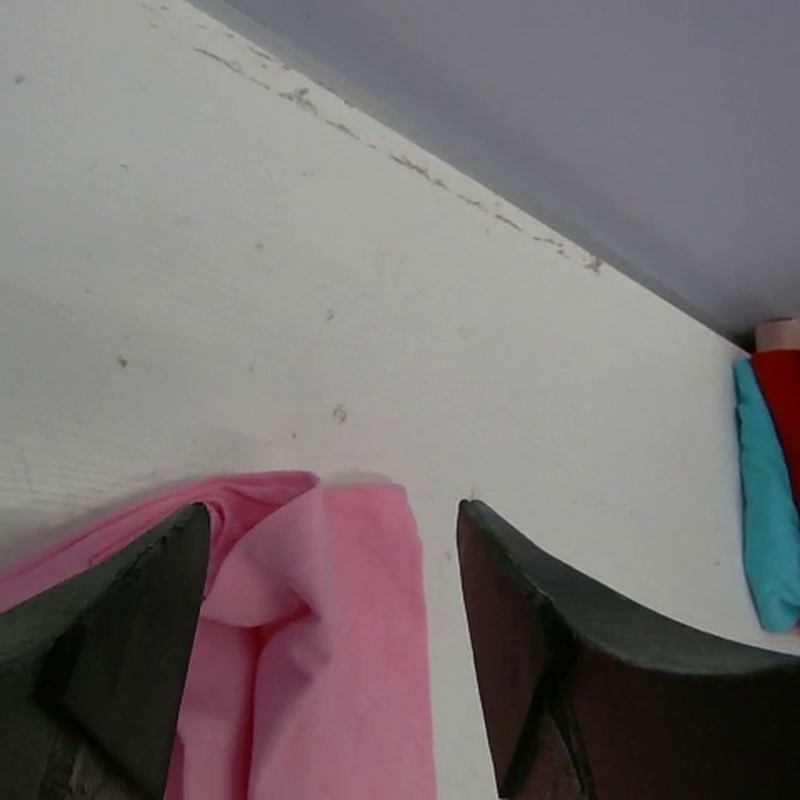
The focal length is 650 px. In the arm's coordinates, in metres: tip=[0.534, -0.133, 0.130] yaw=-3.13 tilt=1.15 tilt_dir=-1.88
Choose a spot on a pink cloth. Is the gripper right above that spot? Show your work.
Pink cloth: pixel (350, 717)
Going straight down, the gripper lands at: (163, 524)
Gap right in the image ≈ 0.085 m
Gap up in the image ≈ -0.079 m
Image right, in the arm's axes = (cos(yaw), sin(yaw)) = (cos(-3.13), sin(-3.13)) = (-1.000, -0.012)
Image up, in the arm's axes = (-sin(yaw), cos(yaw)) = (0.012, -1.000)
Move = gap right * image right + gap up * image up = 0.085 * (-1.000, -0.012) + (-0.079) * (0.012, -1.000) = (-0.086, 0.078) m
New position = tip + move = (0.534, -0.133) + (-0.086, 0.078) = (0.448, -0.055) m
Distance to move = sqrt((-0.086)^2 + 0.078^2) = 0.116 m
Lined up (within 0.02 m)? 0.116 >= 0.02, so no
